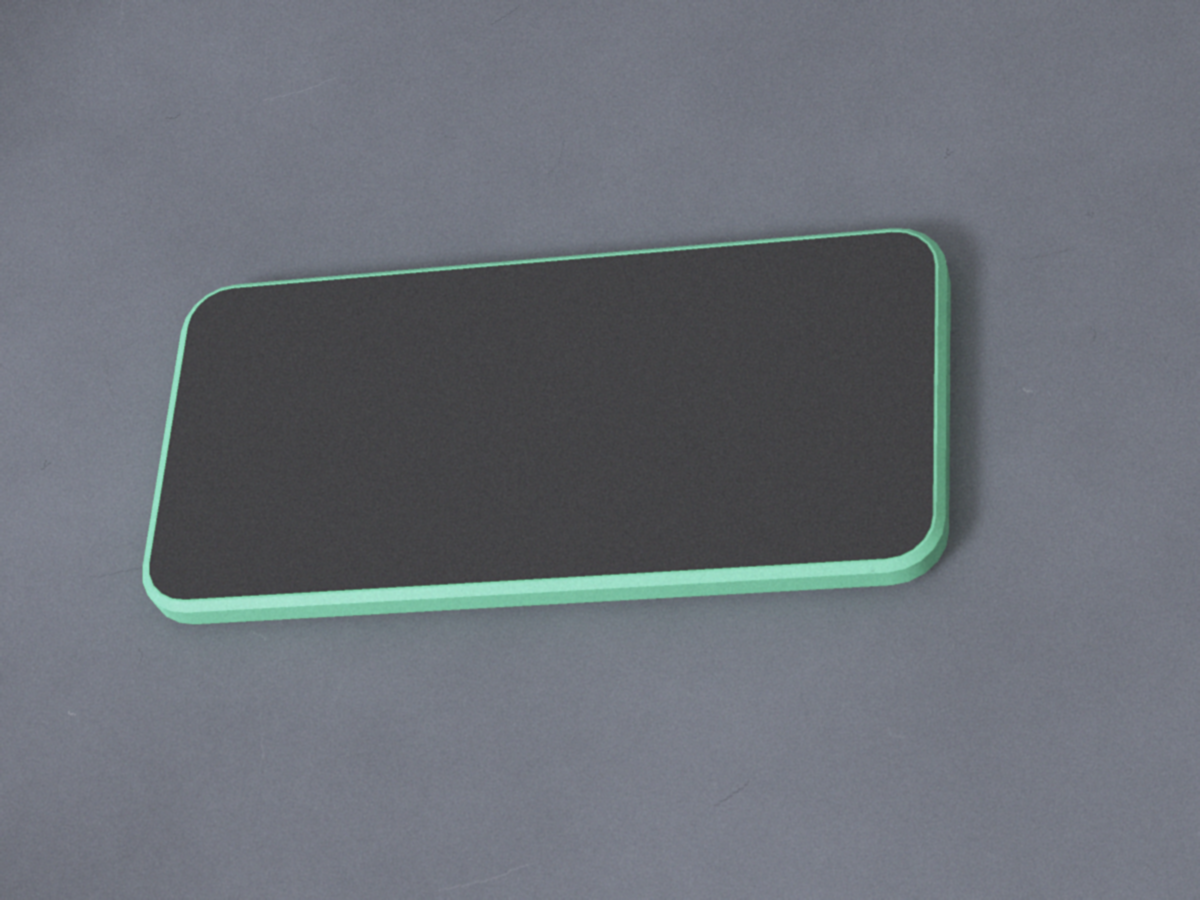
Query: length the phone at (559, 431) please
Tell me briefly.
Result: Maybe 16.1 cm.
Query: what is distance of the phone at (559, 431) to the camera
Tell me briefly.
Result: Roughly 57.6 cm.
